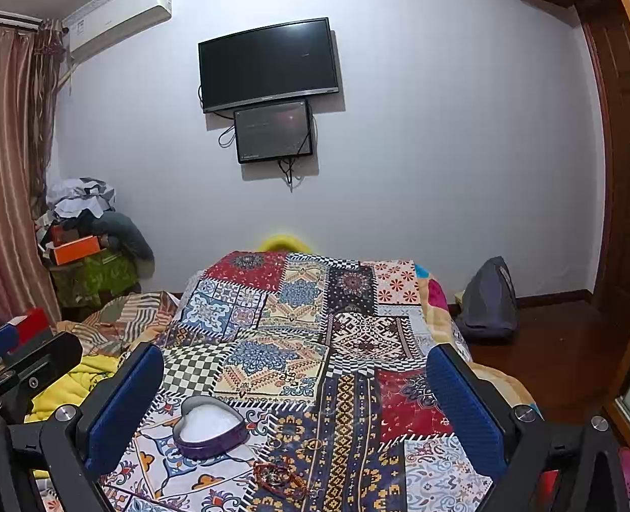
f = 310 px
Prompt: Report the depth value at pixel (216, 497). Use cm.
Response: 27.0 cm

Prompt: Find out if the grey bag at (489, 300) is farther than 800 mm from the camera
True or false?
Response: true

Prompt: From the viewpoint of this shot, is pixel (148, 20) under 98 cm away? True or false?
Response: false

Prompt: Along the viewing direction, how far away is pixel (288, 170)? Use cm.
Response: 160.8 cm

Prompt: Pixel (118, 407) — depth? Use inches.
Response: 2.8 in

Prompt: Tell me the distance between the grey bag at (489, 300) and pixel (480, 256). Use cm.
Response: 31.6 cm

